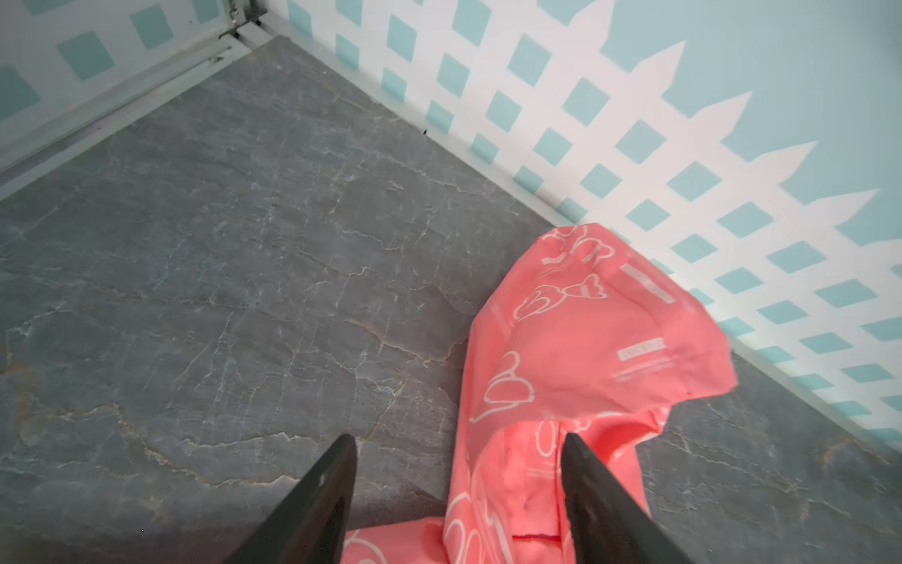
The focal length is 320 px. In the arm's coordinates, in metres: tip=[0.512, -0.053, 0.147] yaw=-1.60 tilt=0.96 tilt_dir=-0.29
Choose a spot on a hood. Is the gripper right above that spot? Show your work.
Hood: at (585, 342)
Where the gripper would land: (384, 444)
Offset right in the image: about 0.092 m
Offset up in the image: about 0.048 m
Image right, in the arm's axes = (cos(yaw), sin(yaw)) = (cos(-1.60), sin(-1.60)) = (-0.029, -1.000)
Image up, in the arm's axes = (-sin(yaw), cos(yaw)) = (1.000, -0.029)
Move = offset right * image right + offset up * image up = 0.092 * (-0.029, -1.000) + 0.048 * (1.000, -0.029) = (0.045, -0.093) m
New position = tip + move = (0.512, -0.053) + (0.045, -0.093) = (0.557, -0.146) m
Distance to move = sqrt(0.045^2 + (-0.093)^2) = 0.103 m
Lined up (within 0.02 m)? 0.103 >= 0.02, so no
